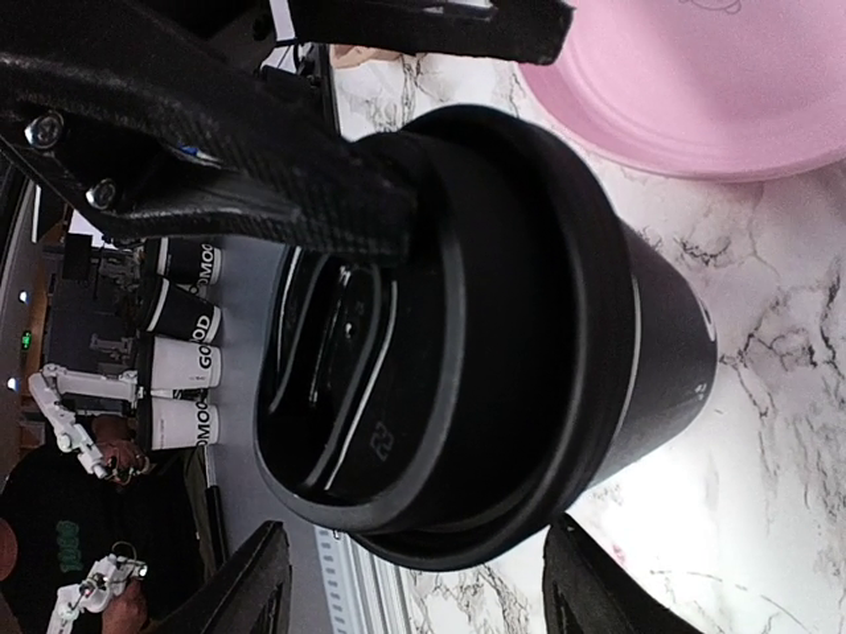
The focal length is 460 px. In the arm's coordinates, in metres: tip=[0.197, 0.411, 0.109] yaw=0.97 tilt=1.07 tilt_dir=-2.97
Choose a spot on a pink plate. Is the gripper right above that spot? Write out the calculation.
Pink plate: pixel (694, 89)
Spot straight below the gripper: (619, 483)
Offset right in the image: about 0.058 m
Offset up in the image: about 0.139 m
Image right, in the arm's axes = (cos(yaw), sin(yaw)) = (cos(0.97), sin(0.97)) = (0.565, 0.825)
Image up, in the arm's axes = (-sin(yaw), cos(yaw)) = (-0.825, 0.565)
Move = offset right * image right + offset up * image up = 0.058 * (0.565, 0.825) + 0.139 * (-0.825, 0.565) = (-0.082, 0.126) m
New position = tip + move = (0.197, 0.411) + (-0.082, 0.126) = (0.115, 0.537) m
Length of the move = sqrt((-0.082)^2 + 0.126^2) = 0.150 m
Lined up (within 0.02 m)? 0.150 >= 0.02, so no
